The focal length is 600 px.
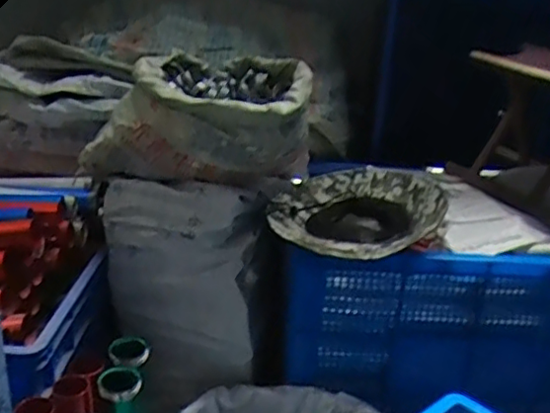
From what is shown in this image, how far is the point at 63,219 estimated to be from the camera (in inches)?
46.97

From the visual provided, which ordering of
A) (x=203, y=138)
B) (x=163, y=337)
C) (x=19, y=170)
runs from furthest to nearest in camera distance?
1. (x=19, y=170)
2. (x=163, y=337)
3. (x=203, y=138)

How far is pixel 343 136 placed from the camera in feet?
5.290

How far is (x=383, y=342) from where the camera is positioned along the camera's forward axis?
117.2 centimetres

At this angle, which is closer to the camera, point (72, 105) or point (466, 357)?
point (466, 357)

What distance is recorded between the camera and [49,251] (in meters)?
1.146

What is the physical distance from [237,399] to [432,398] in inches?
15.38

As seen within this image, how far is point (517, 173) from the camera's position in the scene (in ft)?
4.147

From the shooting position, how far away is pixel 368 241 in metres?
1.059

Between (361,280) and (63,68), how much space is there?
0.827 m

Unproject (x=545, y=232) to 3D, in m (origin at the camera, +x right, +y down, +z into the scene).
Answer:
(0.484, 0.047, 1.060)

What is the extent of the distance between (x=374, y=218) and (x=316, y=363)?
0.313 metres

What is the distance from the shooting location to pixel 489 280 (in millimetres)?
1078

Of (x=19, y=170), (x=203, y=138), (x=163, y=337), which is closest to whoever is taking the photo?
(x=203, y=138)

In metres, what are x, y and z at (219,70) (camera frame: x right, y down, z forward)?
(-0.126, -0.311, 1.383)

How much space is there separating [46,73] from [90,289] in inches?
22.61

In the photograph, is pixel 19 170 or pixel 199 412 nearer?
pixel 199 412

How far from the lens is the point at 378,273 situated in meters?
1.106

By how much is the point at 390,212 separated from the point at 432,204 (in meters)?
0.119

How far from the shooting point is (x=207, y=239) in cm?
117.7

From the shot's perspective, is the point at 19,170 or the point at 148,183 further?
the point at 19,170

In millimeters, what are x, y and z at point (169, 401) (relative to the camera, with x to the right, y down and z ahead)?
(-230, 425, 1320)

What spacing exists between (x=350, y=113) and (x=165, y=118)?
27.90 inches
